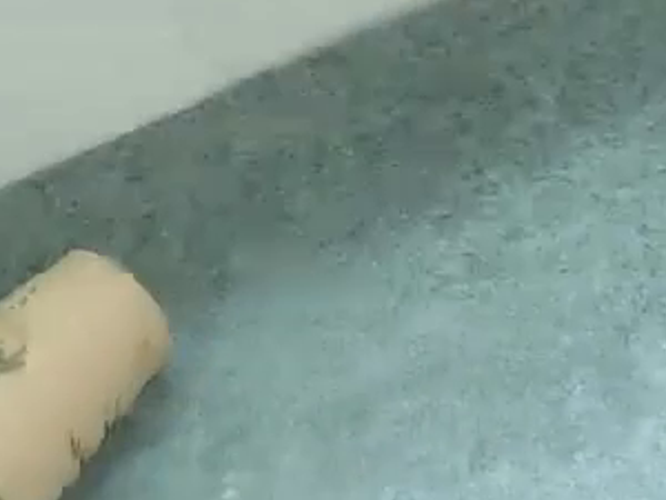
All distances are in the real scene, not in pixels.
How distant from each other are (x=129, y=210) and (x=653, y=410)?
21.9cm

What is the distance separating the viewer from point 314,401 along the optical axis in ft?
1.21

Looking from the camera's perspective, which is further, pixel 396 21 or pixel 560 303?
pixel 396 21

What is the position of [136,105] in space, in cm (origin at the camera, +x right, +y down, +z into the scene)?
(-8.7, -6.4, 44.3)

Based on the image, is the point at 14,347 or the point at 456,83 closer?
the point at 14,347

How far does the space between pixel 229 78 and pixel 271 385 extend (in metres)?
0.16

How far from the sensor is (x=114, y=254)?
406mm

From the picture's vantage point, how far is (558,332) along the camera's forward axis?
38.5cm

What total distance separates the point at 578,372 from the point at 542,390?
0.01m

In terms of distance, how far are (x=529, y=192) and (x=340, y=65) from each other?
105 mm

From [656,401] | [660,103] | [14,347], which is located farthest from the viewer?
[660,103]

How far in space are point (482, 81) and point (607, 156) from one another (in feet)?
0.21

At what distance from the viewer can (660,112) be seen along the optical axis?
0.45m

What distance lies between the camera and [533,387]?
0.37 meters

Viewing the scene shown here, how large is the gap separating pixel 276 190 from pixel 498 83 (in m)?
0.11

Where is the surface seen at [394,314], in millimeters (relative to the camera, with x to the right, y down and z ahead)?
(24, 25, 390)

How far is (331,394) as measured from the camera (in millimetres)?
371

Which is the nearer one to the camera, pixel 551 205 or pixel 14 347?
pixel 14 347

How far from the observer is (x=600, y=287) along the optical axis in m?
0.40

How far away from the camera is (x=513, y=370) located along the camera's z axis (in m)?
0.38

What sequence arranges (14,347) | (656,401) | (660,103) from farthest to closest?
(660,103) > (656,401) > (14,347)

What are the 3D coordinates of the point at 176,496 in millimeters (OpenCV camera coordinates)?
(-55, 87, 347)

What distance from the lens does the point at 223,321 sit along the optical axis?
0.39 metres
